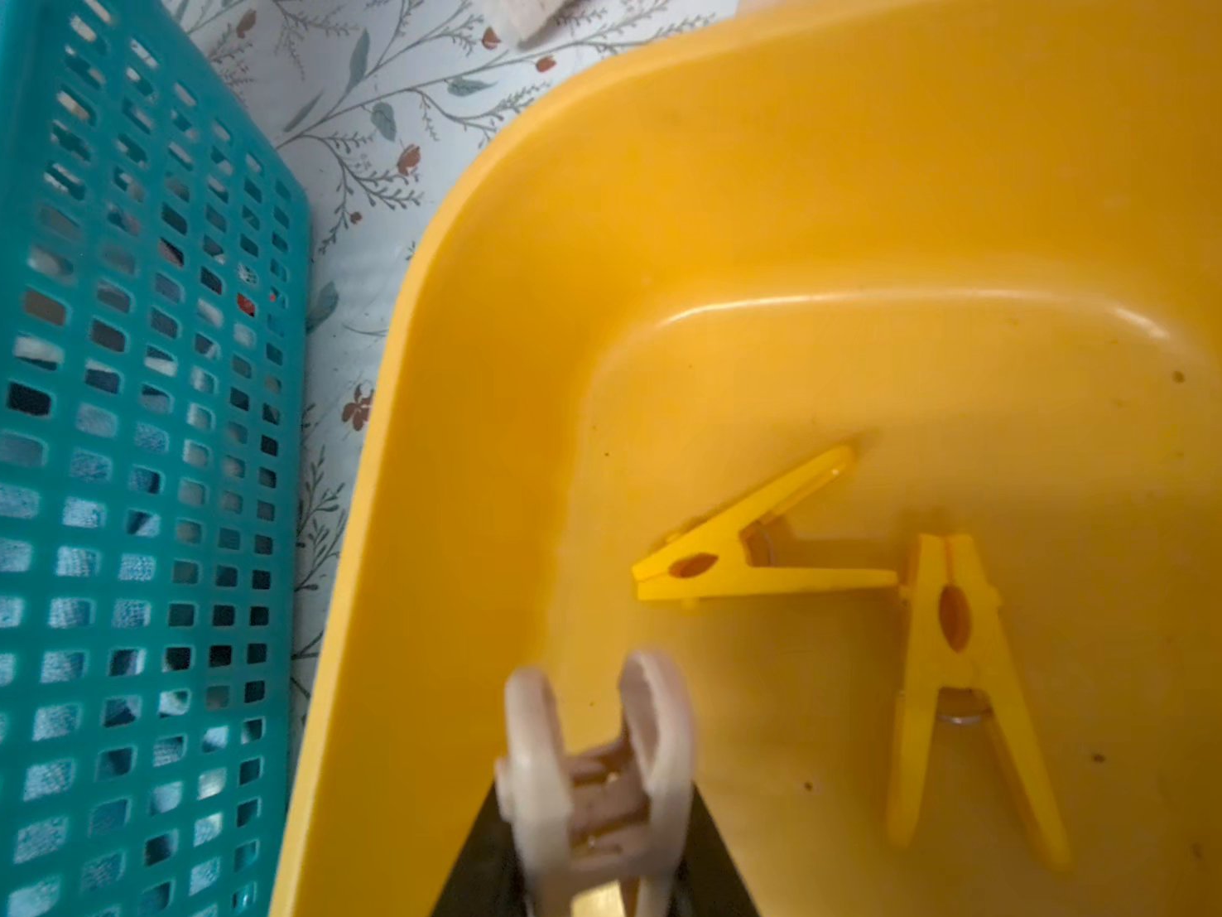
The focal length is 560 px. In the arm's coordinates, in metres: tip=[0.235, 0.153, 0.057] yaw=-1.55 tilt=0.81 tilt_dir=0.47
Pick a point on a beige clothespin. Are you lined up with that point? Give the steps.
Beige clothespin: at (594, 776)
Where the gripper would land if it went straight down: (679, 752)
Offset right in the picture ≈ 0.008 m, ignoring height (the point only appears left of the landing spot because of the viewpoint)
Offset up in the picture ≈ 0.009 m, ignoring height (the point only appears below the landing spot because of the viewpoint)
Picture right, in the arm's axes = (cos(yaw), sin(yaw)) = (cos(-1.55), sin(-1.55)) = (0.021, -1.000)
Picture up, in the arm's axes = (-sin(yaw), cos(yaw)) = (1.000, 0.021)
Move = offset right * picture right + offset up * picture up = 0.008 * (0.021, -1.000) + 0.009 * (1.000, 0.021) = (0.009, -0.008) m
New position = tip + move = (0.235, 0.153) + (0.009, -0.008) = (0.244, 0.145) m
Distance to move = sqrt(0.009^2 + (-0.008)^2) = 0.012 m
Lined up (within 0.02 m)? 0.012 < 0.02, so yes
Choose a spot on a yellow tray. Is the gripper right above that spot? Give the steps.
Yellow tray: at (495, 432)
Where the gripper would land if it went straight down: (679, 752)
Offset right in the picture ≈ -0.032 m
Offset up in the picture ≈ 0.070 m
Picture right, in the arm's axes = (cos(yaw), sin(yaw)) = (cos(-1.55), sin(-1.55)) = (0.021, -1.000)
Picture up, in the arm's axes = (-sin(yaw), cos(yaw)) = (1.000, 0.021)
Move = offset right * picture right + offset up * picture up = -0.032 * (0.021, -1.000) + 0.070 * (1.000, 0.021) = (0.069, 0.033) m
New position = tip + move = (0.235, 0.153) + (0.069, 0.033) = (0.304, 0.186) m
Distance to move = sqrt(0.069^2 + 0.033^2) = 0.076 m
Lined up (within 0.02 m)? 0.076 >= 0.02, so no
